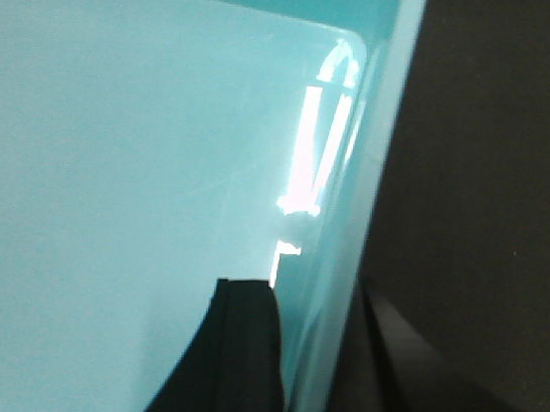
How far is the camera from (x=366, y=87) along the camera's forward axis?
17.9cm

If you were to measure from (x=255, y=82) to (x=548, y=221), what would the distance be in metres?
0.39

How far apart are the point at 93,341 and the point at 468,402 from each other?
0.515ft

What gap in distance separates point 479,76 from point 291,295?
50.2cm

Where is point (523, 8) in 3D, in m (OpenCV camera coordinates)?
(0.328, -0.261, 0.640)

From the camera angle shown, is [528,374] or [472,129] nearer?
[528,374]

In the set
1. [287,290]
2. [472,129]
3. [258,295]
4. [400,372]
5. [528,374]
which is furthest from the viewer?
[472,129]

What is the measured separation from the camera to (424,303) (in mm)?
445

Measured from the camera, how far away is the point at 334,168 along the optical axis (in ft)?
0.61

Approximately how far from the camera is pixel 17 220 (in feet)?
0.64

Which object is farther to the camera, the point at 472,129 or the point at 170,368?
the point at 472,129

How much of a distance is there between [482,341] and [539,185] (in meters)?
0.18

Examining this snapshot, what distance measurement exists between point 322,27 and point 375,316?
0.13 m

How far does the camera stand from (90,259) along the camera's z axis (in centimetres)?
19.5

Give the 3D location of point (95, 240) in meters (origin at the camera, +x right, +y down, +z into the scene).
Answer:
(-0.069, 0.013, 0.194)

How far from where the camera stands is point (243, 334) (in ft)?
0.29

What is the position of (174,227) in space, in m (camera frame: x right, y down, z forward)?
(-0.039, 0.008, 0.193)

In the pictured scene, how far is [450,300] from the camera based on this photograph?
0.44 m

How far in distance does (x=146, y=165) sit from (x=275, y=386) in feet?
0.44

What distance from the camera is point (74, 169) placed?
19.5 centimetres

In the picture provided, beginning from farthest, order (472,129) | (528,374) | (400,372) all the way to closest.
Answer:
(472,129), (528,374), (400,372)

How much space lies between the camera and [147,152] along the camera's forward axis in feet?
0.64

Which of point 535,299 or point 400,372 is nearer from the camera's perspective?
point 400,372
